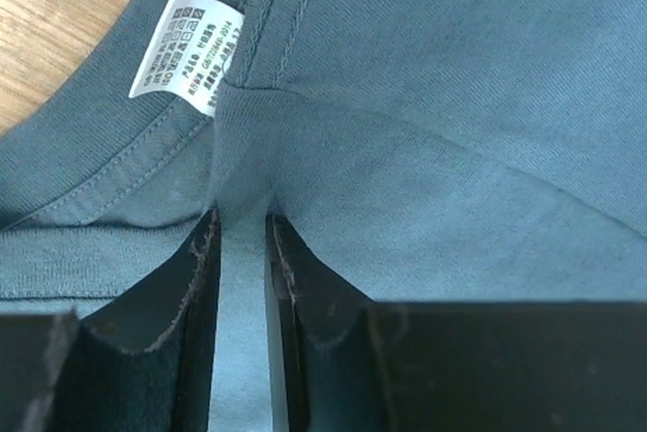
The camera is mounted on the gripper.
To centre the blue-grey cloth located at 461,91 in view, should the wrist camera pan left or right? right
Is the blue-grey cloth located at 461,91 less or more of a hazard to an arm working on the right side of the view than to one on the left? more
